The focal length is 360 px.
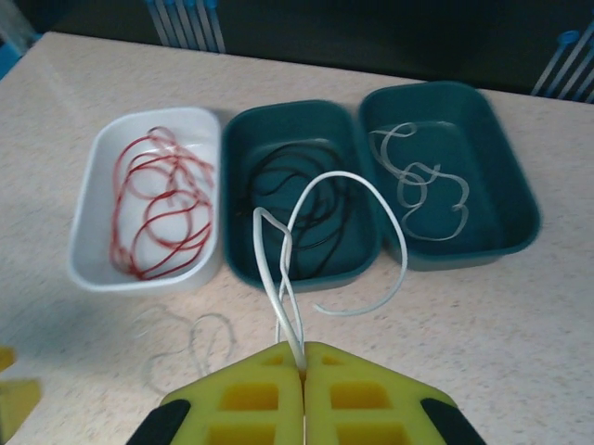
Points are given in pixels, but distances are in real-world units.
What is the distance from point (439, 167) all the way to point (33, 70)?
70.5 centimetres

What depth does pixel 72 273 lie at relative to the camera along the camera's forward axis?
372mm

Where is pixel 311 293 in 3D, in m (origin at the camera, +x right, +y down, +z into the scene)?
(0.015, 0.076, 0.413)

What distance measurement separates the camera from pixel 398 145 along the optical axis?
49.9cm

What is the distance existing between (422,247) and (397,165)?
0.122 meters

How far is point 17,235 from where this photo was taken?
47.7cm

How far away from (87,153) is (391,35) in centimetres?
47.8

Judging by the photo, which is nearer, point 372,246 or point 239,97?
point 372,246

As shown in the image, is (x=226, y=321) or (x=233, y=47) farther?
(x=233, y=47)

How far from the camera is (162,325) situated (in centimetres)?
40.6

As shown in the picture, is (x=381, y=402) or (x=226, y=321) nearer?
(x=381, y=402)

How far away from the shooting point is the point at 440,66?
21.25 inches

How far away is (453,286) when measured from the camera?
1.330 feet

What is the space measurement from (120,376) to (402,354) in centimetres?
29.9

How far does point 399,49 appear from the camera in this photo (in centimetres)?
53.5

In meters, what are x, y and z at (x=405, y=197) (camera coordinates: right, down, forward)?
(0.135, -0.036, 0.460)

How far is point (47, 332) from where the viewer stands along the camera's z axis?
0.412m

